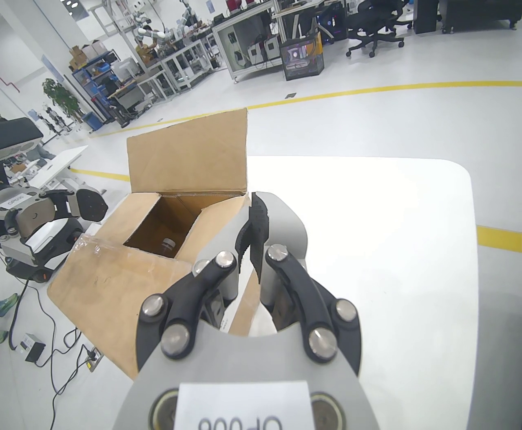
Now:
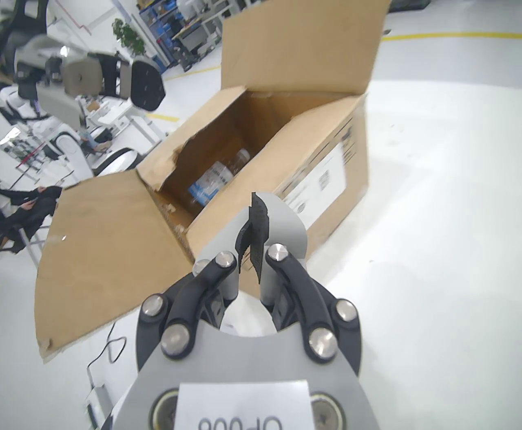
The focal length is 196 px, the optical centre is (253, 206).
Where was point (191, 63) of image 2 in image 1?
[128, 120]
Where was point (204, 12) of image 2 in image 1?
[138, 74]
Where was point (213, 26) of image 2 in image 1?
[148, 87]
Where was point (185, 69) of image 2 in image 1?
[122, 125]
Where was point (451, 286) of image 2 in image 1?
hidden
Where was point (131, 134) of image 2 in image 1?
hidden
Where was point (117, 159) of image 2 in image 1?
[43, 225]
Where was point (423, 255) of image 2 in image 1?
hidden
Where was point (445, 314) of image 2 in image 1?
hidden
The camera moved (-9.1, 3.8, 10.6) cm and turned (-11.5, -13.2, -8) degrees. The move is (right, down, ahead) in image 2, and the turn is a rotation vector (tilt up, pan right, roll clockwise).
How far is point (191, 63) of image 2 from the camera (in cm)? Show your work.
Match in image 1: (128, 120)
Lens distortion: too large to triangulate
Estimated depth ≈ 453.6 cm
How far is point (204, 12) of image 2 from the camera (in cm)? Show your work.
Match in image 1: (138, 74)
Lens distortion: too large to triangulate
Estimated depth ≈ 412.2 cm
